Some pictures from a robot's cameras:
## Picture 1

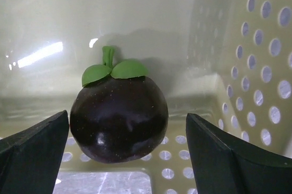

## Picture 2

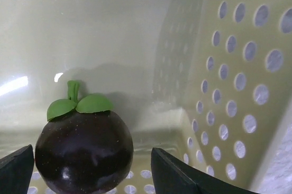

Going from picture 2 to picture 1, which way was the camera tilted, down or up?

down

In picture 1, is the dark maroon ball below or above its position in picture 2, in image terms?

above

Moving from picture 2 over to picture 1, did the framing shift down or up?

down

